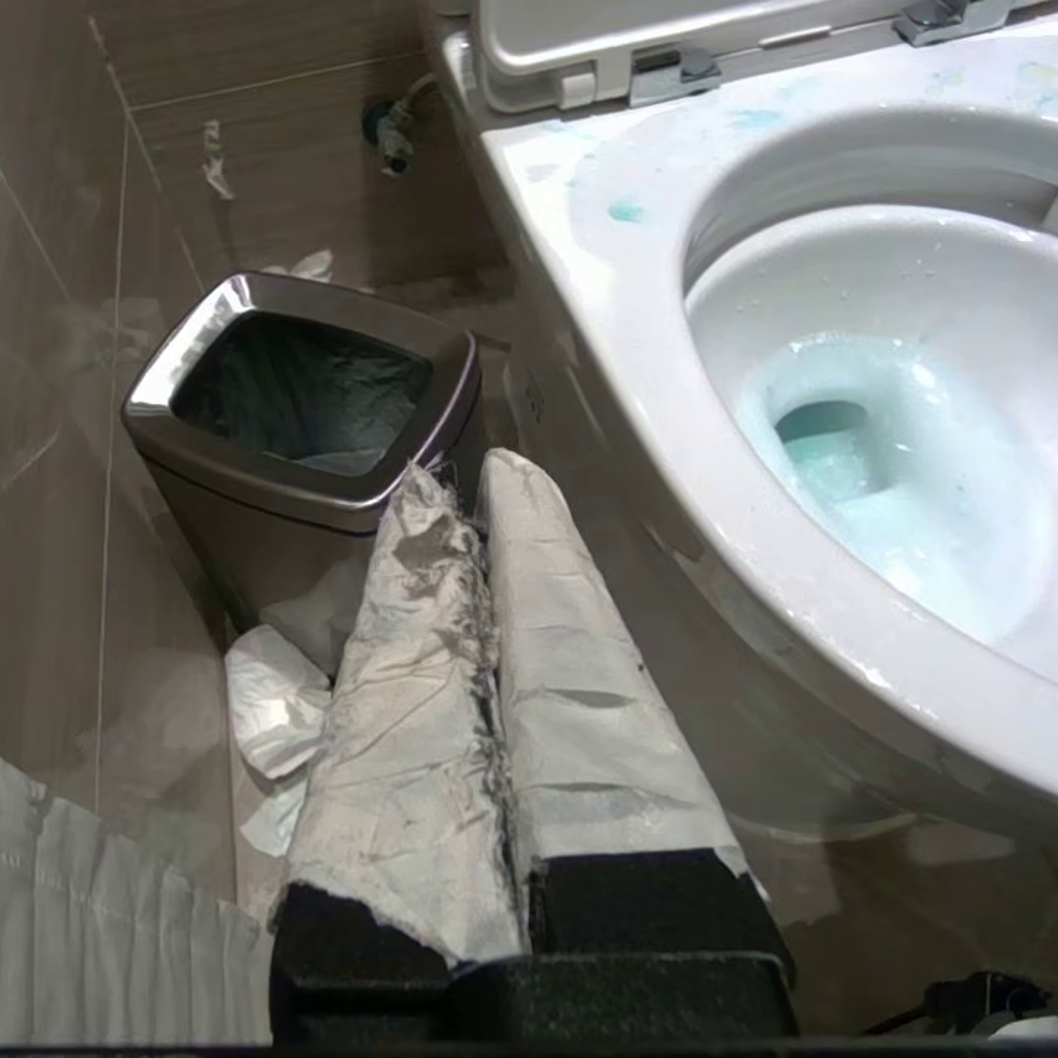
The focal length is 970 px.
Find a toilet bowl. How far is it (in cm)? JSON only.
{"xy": [916, 365], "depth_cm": 58.7}
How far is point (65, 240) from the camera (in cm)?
65.8
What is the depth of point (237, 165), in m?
1.000
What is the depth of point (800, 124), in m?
0.530
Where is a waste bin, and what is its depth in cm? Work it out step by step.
Location: (301, 391)
Opposite edges: (202, 564), (406, 309)
Size in pixels = sqrt((406 - 202)^2 + (564 - 309)^2) = 327 px
Physical size ≈ 23.6 cm
Distance from the camera = focal length * physical size / size in pixels = 970 * 23.6 / 327 = 70.0 cm
